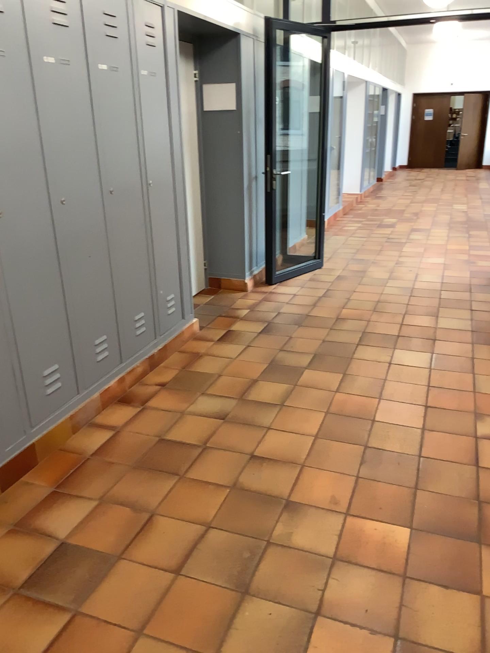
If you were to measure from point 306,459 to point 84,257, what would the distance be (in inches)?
58.9

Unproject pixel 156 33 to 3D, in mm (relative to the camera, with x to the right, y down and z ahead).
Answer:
(-516, -1676, 3170)

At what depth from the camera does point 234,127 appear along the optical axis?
4.70 m

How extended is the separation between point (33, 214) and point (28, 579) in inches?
58.1

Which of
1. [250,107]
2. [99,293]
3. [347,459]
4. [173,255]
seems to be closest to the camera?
[347,459]

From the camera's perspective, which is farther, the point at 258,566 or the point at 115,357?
the point at 115,357

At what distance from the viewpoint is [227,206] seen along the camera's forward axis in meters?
4.93

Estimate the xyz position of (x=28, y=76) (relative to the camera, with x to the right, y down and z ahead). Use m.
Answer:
(-0.91, -1.02, 2.28)

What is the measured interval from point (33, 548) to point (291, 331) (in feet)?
8.08

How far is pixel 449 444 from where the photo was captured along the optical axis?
2.61 metres

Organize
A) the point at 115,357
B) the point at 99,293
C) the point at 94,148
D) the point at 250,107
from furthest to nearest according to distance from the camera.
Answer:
the point at 250,107, the point at 115,357, the point at 99,293, the point at 94,148

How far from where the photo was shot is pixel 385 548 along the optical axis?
1992mm

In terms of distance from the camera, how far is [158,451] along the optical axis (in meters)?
2.63

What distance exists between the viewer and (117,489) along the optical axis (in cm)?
235

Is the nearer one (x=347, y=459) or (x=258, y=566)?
(x=258, y=566)

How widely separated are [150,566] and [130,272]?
1.77 meters

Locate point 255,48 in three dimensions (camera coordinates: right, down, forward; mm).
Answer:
(97, -2340, 4676)

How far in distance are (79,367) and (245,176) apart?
270cm

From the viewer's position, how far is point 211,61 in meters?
4.50

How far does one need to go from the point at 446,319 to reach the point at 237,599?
10.1 ft

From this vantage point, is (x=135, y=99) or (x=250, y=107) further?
(x=250, y=107)

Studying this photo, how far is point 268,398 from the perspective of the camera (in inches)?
122

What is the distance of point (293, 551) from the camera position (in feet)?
6.55
